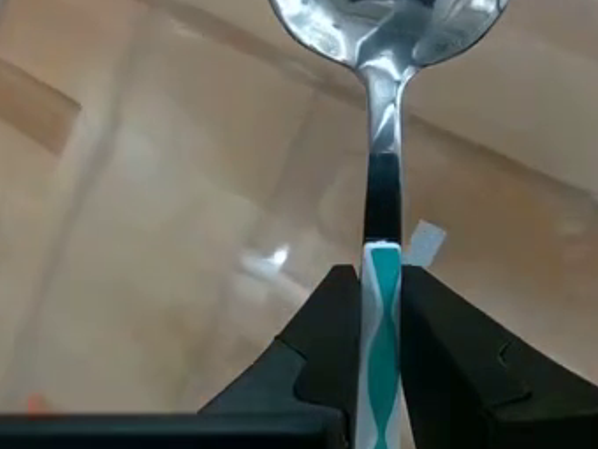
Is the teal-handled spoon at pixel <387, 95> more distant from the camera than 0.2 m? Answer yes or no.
no
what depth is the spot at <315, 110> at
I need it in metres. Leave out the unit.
0.191
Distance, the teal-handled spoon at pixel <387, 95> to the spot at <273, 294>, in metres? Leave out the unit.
0.113
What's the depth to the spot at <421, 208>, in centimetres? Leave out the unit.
18.1
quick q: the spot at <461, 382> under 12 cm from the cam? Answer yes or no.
yes
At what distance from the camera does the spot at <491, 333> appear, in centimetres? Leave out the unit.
7.7
